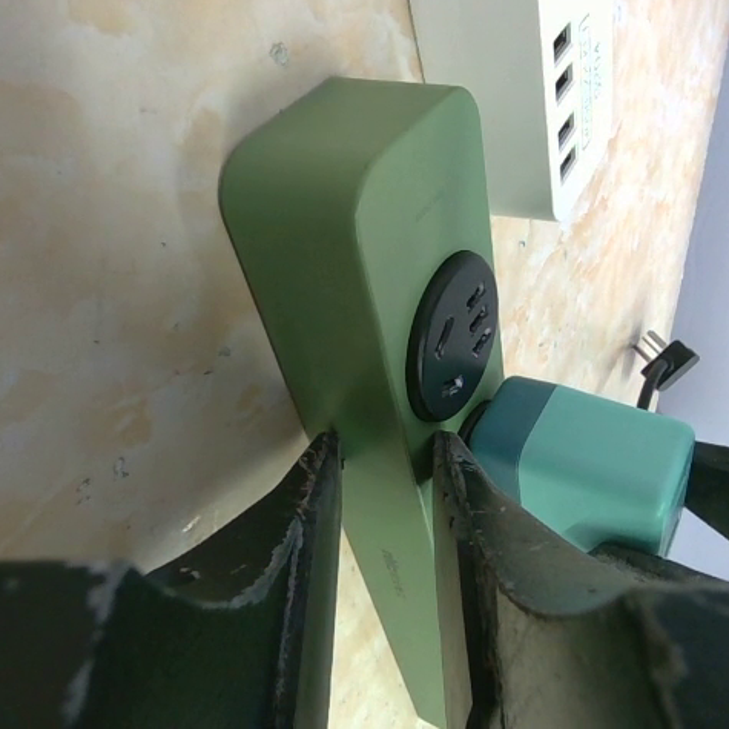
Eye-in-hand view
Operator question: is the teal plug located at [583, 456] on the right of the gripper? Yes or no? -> Yes.
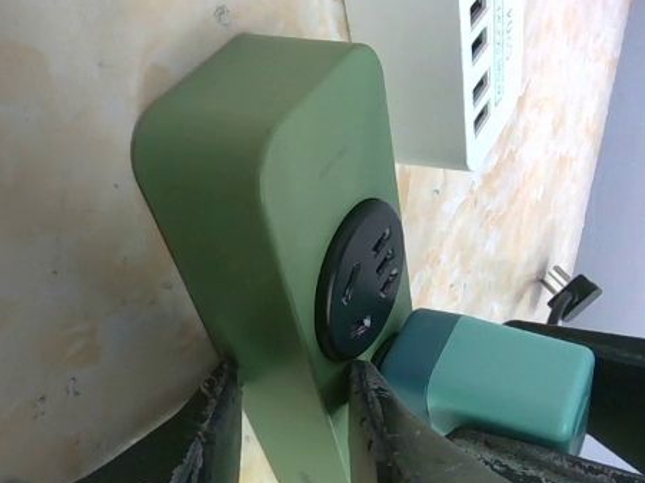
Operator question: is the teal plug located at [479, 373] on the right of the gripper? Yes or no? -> Yes.
